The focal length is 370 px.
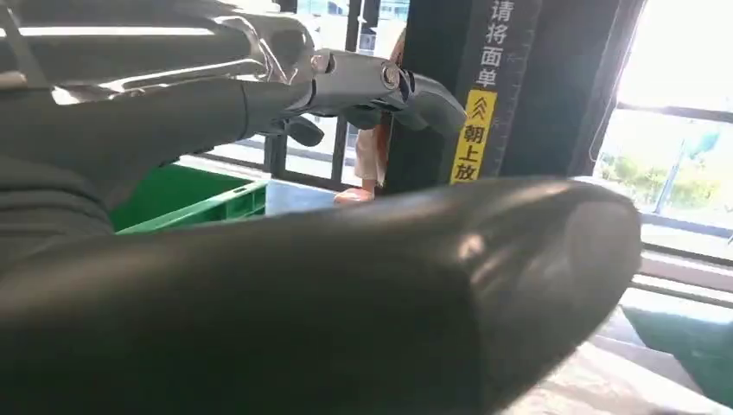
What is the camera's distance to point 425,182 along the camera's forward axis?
1.034 ft

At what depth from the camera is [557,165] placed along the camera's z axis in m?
0.29

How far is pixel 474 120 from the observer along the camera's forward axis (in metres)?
0.29

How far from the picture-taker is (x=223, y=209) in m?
0.36

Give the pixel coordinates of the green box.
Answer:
(199, 198)

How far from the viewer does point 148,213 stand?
0.47 metres

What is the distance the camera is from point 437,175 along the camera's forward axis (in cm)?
31.2

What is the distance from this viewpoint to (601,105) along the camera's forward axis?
272 mm
